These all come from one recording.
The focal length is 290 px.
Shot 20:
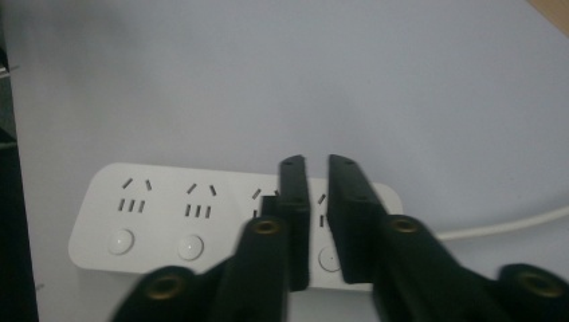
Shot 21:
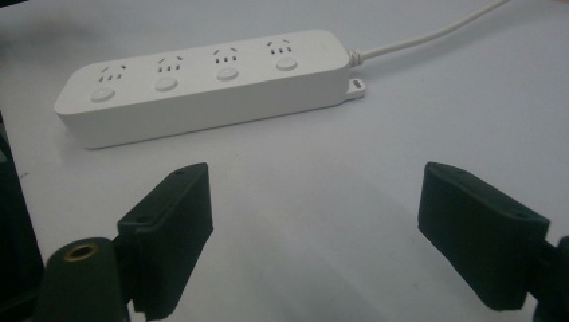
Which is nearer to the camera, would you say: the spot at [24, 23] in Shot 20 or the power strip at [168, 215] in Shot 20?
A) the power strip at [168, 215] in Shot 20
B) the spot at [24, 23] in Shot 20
A)
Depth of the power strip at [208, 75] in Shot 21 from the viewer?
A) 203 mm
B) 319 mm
A)
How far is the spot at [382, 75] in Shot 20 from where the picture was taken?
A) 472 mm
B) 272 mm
B)
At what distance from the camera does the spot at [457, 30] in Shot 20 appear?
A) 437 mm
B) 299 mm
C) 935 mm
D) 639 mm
B)
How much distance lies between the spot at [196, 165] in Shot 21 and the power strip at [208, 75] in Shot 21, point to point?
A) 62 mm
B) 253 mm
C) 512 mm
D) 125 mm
D)
